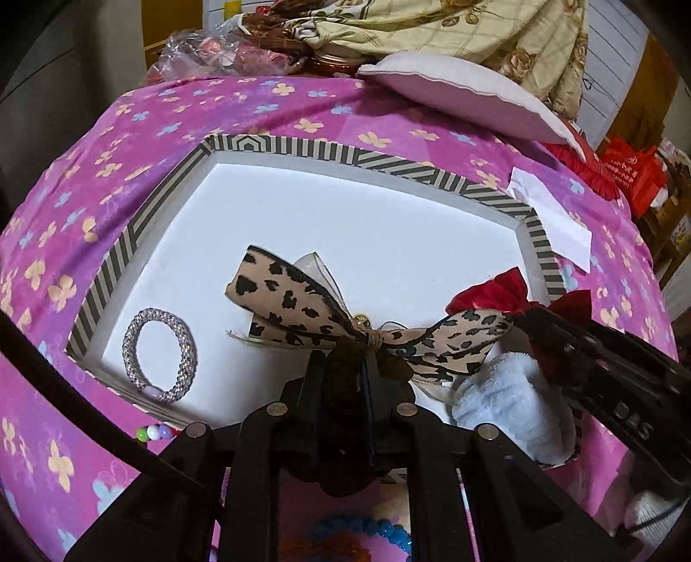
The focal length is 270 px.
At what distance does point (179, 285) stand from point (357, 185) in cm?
17.2

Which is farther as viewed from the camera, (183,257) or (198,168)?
(198,168)

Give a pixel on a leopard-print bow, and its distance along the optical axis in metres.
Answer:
(298, 307), 0.119 metres

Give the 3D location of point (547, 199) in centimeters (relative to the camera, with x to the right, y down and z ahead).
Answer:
(27.2, -12.3, 26.7)

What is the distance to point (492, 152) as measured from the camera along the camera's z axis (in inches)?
13.39

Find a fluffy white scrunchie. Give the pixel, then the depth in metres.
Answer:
[505, 407], 0.107 metres

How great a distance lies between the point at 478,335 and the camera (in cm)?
12.3

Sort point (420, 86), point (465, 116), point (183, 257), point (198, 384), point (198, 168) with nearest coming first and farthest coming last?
point (198, 384), point (183, 257), point (198, 168), point (420, 86), point (465, 116)

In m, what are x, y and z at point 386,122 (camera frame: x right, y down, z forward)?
(0.059, -0.242, 0.326)

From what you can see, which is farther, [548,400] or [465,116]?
[465,116]

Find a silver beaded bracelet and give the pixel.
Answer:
[158,355]

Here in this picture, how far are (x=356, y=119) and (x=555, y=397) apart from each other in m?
0.382

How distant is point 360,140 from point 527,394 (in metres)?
0.302

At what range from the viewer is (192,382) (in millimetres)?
131

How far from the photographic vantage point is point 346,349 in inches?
4.74

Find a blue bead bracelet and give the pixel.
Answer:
(380,532)

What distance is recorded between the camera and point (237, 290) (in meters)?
0.108

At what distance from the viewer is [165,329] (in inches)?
5.59

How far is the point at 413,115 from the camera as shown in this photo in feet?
1.167

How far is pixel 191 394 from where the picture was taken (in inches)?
5.02

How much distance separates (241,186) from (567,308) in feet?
0.888
